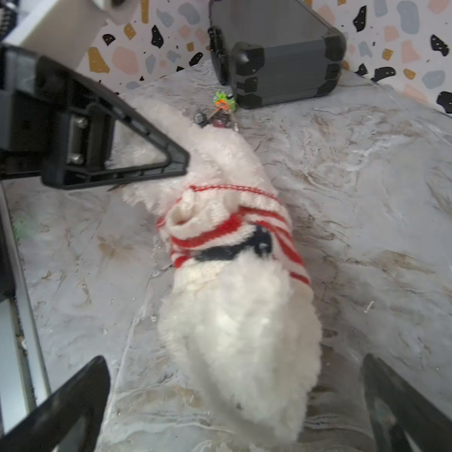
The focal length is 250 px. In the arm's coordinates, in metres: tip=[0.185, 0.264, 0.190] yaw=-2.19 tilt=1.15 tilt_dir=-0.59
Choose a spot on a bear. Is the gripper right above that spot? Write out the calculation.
Bear: at (239, 336)
Spot straight below the gripper: (235, 375)
Offset right in the picture ≈ 0.003 m
Offset up in the picture ≈ 0.012 m
Picture right, in the arm's axes = (cos(yaw), sin(yaw)) = (cos(-2.19), sin(-2.19)) = (-0.580, -0.814)
Picture up, in the arm's axes = (-sin(yaw), cos(yaw)) = (0.814, -0.580)
Move = offset right × picture right + offset up × picture up = 0.003 × (-0.580, -0.814) + 0.012 × (0.814, -0.580) = (0.008, -0.009) m
Goal = tip + move = (0.185, 0.264) + (0.008, -0.009) = (0.193, 0.255) m
Length of the move = √(0.008² + (-0.009)²) = 0.012 m
Lined up (within 0.02 m)? 0.012 < 0.02, so yes
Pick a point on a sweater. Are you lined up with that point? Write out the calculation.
Sweater: at (232, 231)
Spot straight below the gripper: (235, 375)
Offset right in the picture ≈ 0.000 m
Offset up in the picture ≈ 0.062 m
Picture right, in the arm's axes = (cos(yaw), sin(yaw)) = (cos(-2.19), sin(-2.19)) = (-0.580, -0.814)
Picture up, in the arm's axes = (-sin(yaw), cos(yaw)) = (0.814, -0.580)
Move = offset right × picture right + offset up × picture up = 0.000 × (-0.580, -0.814) + 0.062 × (0.814, -0.580) = (0.050, -0.036) m
Goal = tip + move = (0.185, 0.264) + (0.050, -0.036) = (0.235, 0.228) m
Length of the move = √(0.050² + (-0.036)²) = 0.062 m
Lined up (within 0.02 m)? 0.062 ≥ 0.02, so no
